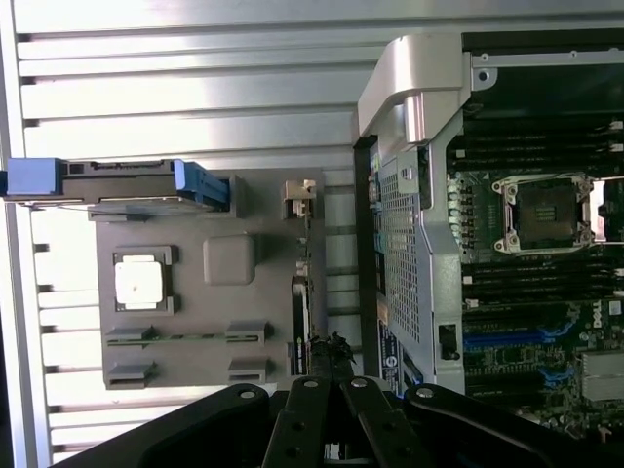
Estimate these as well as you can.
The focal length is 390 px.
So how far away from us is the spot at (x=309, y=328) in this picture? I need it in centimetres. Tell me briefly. About 29.8 centimetres.
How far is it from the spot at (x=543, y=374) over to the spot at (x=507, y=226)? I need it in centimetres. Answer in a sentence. I'd say 14.9 centimetres.
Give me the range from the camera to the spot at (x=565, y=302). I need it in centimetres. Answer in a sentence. It's 36.0 centimetres away.
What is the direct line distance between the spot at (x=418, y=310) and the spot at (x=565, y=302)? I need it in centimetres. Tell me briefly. Around 21.6 centimetres, point to point.
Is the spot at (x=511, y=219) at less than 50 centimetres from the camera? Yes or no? Yes.
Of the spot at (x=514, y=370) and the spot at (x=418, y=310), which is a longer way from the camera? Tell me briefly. Looks like the spot at (x=514, y=370).
